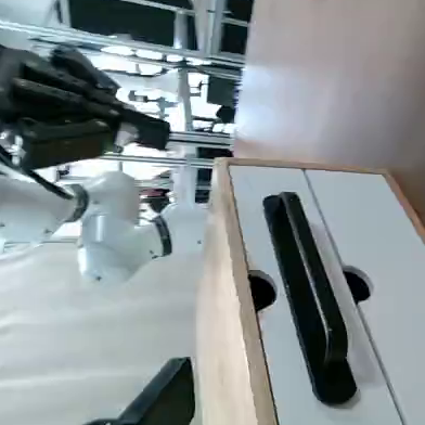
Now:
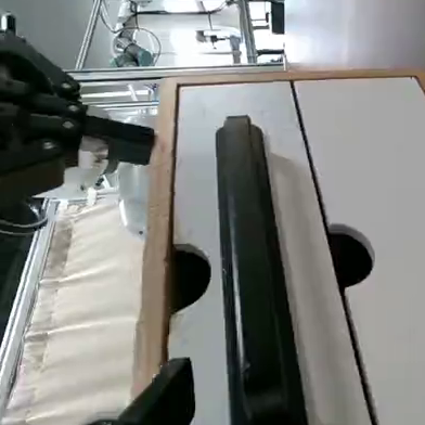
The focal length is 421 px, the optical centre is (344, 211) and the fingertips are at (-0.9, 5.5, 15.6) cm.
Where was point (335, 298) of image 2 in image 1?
[353, 306]
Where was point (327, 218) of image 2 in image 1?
[342, 261]
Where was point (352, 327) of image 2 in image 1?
[365, 323]
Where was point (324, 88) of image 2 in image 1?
[326, 176]
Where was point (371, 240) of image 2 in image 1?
[369, 276]
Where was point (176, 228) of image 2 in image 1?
[249, 259]
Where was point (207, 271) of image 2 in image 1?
[270, 288]
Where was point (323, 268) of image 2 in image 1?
[344, 289]
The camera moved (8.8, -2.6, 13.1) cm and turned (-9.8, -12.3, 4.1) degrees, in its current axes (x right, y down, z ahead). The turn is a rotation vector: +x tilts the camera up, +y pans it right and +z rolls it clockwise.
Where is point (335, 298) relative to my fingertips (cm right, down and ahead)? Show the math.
Same point in image 1: (353, 306)
Lens distortion: small
Without the rotation = (353, 306) rotated by (9.8, 12.3, -4.1) degrees = (448, 230)
Shift in x = 448 - 335 = 113 px
Pixels from centre = 448 - 344 = 104 px
Depth = (focal length * move right - pixels from centre * move ahead) / shift = (421 * 8.8 - 104 * 13.1) / 113 = (3704.8 - 1362.4) / 113 = 2342.4 / 113 = 20.7 cm
Right of the camera = (x - centre x) * depth / focal length = (335 - 344) * 20.7 / 421 = -0.4 cm
Down from the camera = (y - centre y) * depth / focal length = (298 - 211) * 20.7 / 421 = 4.3 cm
Offset = (right, down, depth) - fingertips = (-0.4, 4.3, 20.7) - (-0.9, 5.5, 15.6) = (0.5, -1.2, 5.1) cm
Would the fingertips close on that exact spot? no
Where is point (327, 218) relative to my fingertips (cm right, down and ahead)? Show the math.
Same point in image 1: (342, 261)
Lens distortion: small
Without the rotation = (342, 261) rotated by (9.8, 12.3, -4.1) degrees = (435, 186)
Shift in x = 435 - 327 = 108 px
Pixels from centre = 435 - 344 = 91 px
Depth = (focal length * move right - pixels from centre * move ahead) / shift = (421 * 8.8 - 91 * 13.1) / 108 = (3704.8 - 1192.1) / 108 = 2512.7 / 108 = 23.3 cm
Right of the camera = (x - centre x) * depth / focal length = (327 - 344) * 23.3 / 421 = -0.9 cm
Down from the camera = (y - centre y) * depth / focal length = (218 - 211) * 23.3 / 421 = 0.4 cm
Offset = (right, down, depth) - fingertips = (-0.9, 0.4, 23.3) - (-0.9, 5.5, 15.6) = (0.0, -5.1, 7.7) cm
Would the fingertips close on that exact spot? no
